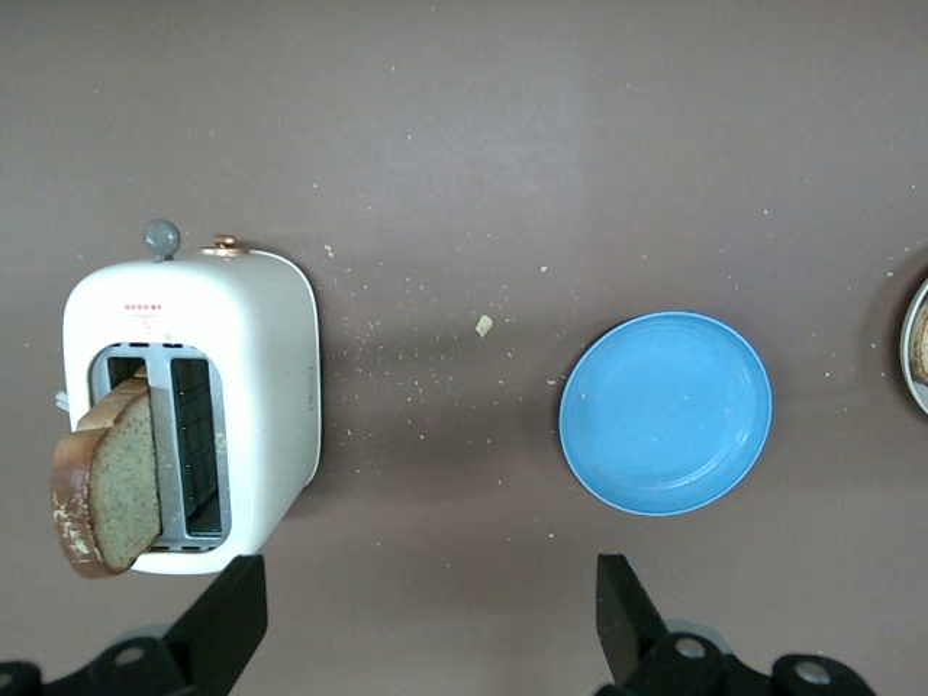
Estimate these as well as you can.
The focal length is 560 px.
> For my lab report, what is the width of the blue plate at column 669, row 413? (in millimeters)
199 mm
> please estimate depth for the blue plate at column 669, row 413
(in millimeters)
538 mm
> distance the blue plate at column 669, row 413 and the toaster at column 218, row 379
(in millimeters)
398 mm
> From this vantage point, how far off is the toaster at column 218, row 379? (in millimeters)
367 mm
